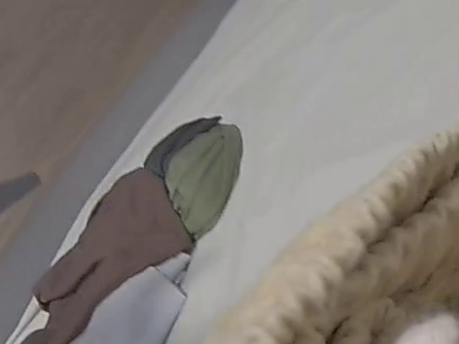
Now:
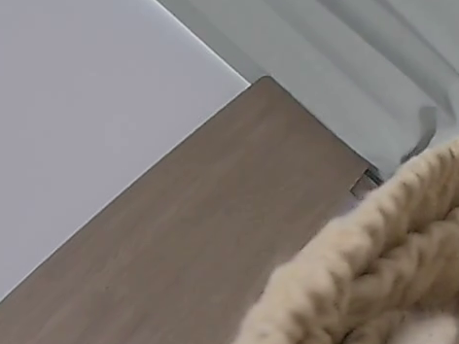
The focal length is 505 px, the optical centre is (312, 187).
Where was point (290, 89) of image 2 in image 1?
out of view
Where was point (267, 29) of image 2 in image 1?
out of view
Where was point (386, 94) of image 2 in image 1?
out of view
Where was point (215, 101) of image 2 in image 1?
out of view
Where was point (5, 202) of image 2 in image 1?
out of view
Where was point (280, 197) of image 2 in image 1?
out of view
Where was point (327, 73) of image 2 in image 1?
out of view
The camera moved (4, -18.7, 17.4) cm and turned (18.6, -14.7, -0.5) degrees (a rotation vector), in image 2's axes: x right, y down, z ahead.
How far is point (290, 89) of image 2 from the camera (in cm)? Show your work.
Same point in image 1: out of view, so can't triangulate
Depth ≈ 132.1 cm
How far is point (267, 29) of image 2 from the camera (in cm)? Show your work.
Same point in image 1: out of view, so can't triangulate
Depth ≈ 125.9 cm
